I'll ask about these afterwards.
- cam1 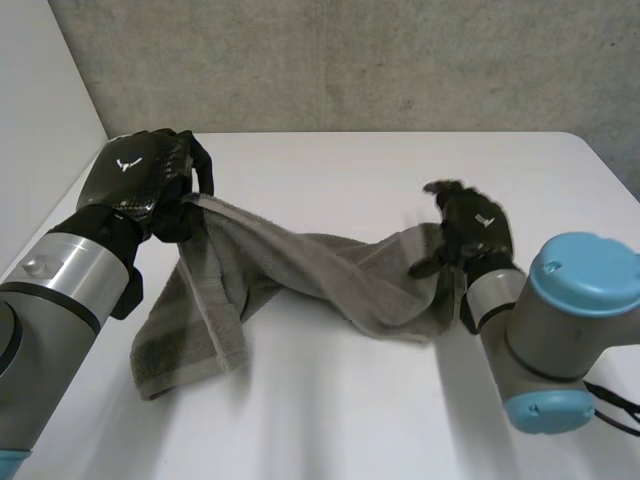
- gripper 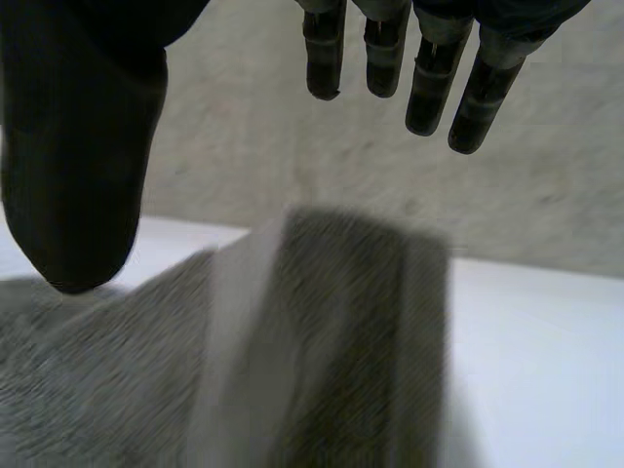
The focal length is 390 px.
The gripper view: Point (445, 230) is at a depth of 61.9 centimeters.
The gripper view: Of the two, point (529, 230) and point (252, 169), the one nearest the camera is point (529, 230).
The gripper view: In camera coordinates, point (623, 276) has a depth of 56.4 centimeters.
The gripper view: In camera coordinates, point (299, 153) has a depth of 66.0 centimeters.
